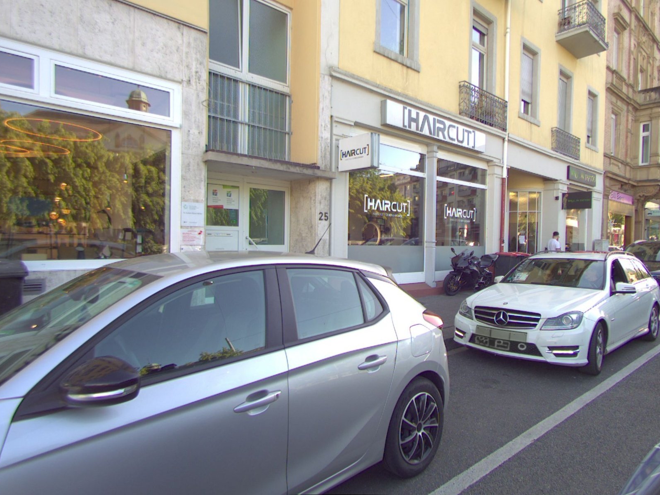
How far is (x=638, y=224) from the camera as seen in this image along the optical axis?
21.0 meters

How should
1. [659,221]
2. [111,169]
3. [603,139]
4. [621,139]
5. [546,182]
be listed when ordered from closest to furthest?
[111,169], [546,182], [603,139], [621,139], [659,221]

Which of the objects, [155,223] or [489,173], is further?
[489,173]

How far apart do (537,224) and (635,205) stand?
8524 millimetres

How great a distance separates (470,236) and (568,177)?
16.7 ft

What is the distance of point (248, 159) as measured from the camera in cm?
651

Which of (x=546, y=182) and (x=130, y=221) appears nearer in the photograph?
(x=130, y=221)

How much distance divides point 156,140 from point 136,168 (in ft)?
4.18

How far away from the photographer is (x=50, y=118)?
5824 millimetres

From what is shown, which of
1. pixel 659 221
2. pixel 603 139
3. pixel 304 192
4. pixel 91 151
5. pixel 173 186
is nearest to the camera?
pixel 173 186

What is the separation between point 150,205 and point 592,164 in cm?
1692

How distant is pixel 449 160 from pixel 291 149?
6.03 metres

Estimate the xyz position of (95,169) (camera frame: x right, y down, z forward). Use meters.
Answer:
(-6.35, -2.03, 11.18)

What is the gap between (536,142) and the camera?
13105 millimetres

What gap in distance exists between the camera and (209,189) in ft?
23.8

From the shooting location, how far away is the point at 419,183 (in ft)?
33.3

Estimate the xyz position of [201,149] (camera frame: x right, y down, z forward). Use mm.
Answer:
(-1957, -1437, 6239)

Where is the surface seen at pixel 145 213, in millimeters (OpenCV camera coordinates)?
(-3400, -613, 7635)

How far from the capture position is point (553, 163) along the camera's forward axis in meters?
14.3

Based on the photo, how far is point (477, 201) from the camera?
1209 cm

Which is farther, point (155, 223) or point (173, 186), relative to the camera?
point (155, 223)

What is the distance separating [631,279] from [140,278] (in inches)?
270

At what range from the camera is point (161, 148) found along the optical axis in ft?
22.6
